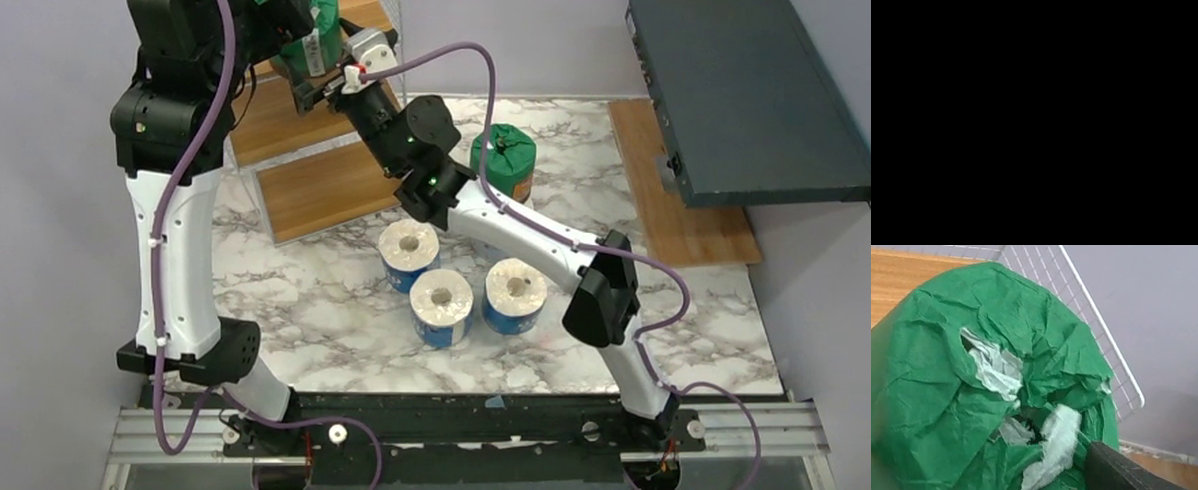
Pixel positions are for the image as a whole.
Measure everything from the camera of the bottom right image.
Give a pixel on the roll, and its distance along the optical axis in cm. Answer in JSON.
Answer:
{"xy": [976, 416], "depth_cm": 12.9}

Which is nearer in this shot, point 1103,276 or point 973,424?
point 973,424

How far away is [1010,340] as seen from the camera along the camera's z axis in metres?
0.147

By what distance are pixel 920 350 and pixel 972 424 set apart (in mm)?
30

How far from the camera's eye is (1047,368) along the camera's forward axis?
0.148m

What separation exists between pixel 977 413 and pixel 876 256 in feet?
0.821

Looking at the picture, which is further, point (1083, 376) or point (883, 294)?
point (883, 294)

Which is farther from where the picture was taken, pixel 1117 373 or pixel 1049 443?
pixel 1117 373

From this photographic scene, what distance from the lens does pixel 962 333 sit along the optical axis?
0.140 m

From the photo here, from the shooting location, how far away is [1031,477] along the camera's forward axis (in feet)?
0.440

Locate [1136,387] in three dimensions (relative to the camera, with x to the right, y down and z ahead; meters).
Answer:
(0.067, 0.014, 0.292)

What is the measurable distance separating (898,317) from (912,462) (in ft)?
0.162

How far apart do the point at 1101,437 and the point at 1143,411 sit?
0.792 meters

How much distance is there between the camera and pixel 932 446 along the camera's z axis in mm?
125

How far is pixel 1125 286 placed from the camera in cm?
63.6

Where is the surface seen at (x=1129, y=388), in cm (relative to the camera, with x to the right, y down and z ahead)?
(6.3, 1.5, 29.7)

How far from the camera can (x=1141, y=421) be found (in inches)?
37.24

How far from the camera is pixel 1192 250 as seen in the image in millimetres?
596
